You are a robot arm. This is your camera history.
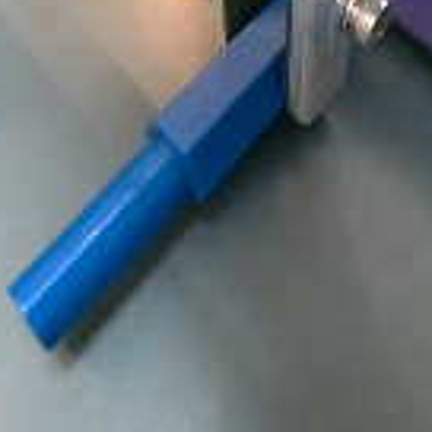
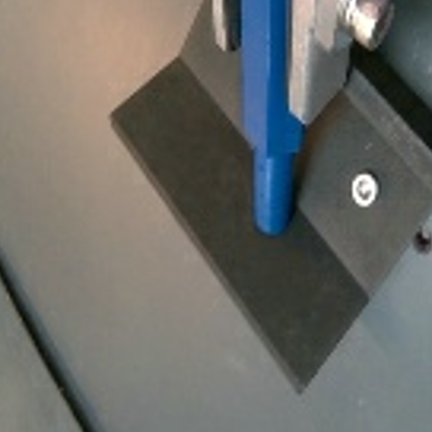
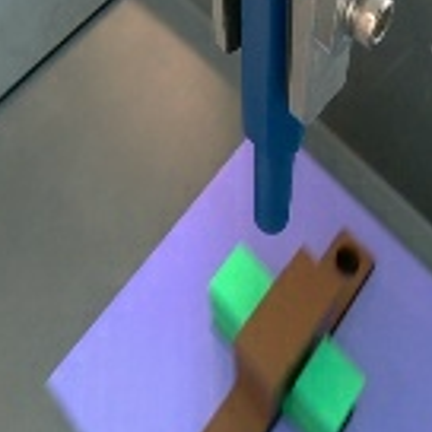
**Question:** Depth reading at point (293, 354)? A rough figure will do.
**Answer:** The camera is 0.27 m from point (293, 354).

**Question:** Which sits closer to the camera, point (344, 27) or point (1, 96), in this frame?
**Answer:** Point (344, 27) is nearer.

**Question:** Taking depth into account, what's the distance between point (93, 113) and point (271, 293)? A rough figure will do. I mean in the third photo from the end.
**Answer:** Roughly 0.07 m.

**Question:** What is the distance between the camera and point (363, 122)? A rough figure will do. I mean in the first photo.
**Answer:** About 0.15 m.

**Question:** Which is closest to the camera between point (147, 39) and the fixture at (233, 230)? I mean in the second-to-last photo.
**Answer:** Looks like the fixture at (233, 230).

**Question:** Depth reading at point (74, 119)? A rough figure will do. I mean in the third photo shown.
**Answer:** It's 0.50 m away.

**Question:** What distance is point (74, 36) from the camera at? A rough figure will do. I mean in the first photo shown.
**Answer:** That's 0.17 m.

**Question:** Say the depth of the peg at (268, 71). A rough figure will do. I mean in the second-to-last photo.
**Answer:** Close to 0.14 m.

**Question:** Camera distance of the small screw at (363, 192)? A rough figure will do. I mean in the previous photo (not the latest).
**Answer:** About 0.19 m from the camera.

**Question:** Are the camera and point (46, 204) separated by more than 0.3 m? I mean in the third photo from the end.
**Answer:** nope

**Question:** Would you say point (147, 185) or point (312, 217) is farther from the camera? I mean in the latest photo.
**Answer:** That's point (147, 185).

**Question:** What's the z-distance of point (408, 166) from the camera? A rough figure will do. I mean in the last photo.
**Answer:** 0.43 m.

